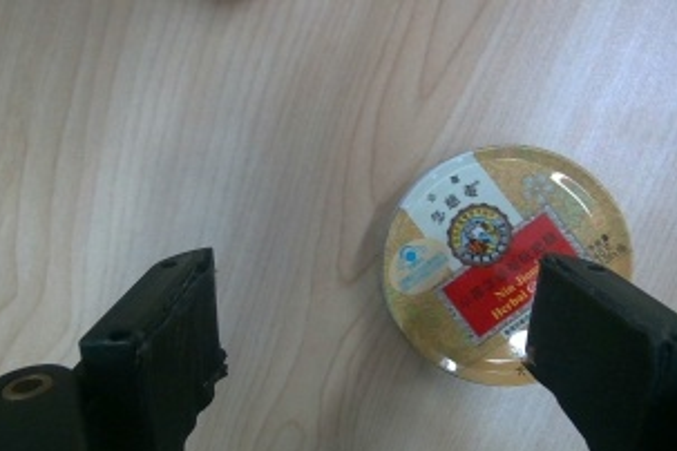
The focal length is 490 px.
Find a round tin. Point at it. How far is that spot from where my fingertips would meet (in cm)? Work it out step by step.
Where the fingertips would meet: pixel (372, 300), depth: about 11.4 cm
Round tin: pixel (506, 206), depth: about 13.8 cm
Forward = object depth - fingertip depth = 13.8 - 11.4 = 2.4 cm
Right of the fingertips: about 4.0 cm
Down from the fingertips: about -2.5 cm
Straight-line distance = sqrt(forward^2 + right^2 + down^2) = sqrt(2.4^2 + 4.0^2 + (-2.5)^2) = 5.3 cm
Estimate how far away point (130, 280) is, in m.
0.18
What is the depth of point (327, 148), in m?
0.17
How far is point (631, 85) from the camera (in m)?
0.15
